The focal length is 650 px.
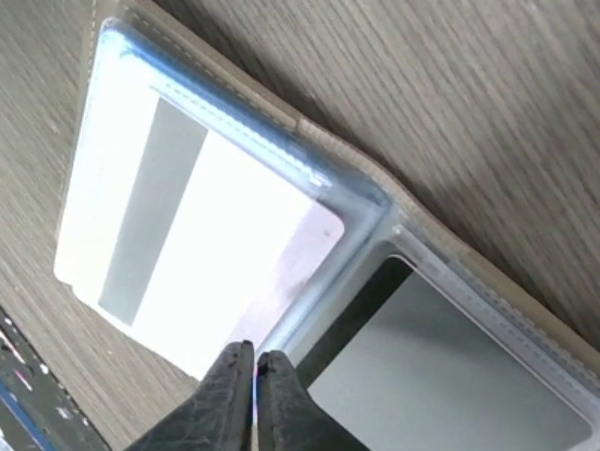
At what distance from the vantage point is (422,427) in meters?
0.151

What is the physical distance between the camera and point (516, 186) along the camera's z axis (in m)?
0.124

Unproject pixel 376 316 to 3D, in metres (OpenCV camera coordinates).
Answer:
(0.017, 0.021, 0.144)

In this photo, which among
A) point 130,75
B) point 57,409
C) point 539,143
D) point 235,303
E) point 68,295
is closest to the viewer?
point 539,143

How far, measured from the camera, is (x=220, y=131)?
0.138 meters

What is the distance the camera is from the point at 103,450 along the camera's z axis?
0.962 ft

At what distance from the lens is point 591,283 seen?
0.408 ft

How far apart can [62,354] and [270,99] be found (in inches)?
7.03

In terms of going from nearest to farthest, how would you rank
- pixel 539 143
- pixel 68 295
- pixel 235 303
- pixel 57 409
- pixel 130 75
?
pixel 539 143 < pixel 130 75 < pixel 235 303 < pixel 68 295 < pixel 57 409

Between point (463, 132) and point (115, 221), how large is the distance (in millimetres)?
91

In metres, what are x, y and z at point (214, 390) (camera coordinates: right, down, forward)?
(-0.015, 0.029, 0.111)

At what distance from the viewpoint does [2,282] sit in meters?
0.267

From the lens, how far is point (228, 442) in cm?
8.8

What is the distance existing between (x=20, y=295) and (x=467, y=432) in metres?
0.196

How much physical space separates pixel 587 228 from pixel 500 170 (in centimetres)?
1.9

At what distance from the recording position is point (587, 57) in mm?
108

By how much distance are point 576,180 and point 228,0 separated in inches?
3.09

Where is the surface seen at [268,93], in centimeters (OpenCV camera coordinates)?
(-0.7, -2.8, 14.3)

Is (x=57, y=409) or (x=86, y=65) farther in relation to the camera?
(x=57, y=409)

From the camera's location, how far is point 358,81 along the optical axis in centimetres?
13.2

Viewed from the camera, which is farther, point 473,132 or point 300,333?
point 300,333

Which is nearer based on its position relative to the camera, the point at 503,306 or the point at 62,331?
the point at 503,306

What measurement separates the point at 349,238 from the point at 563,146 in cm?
4.5
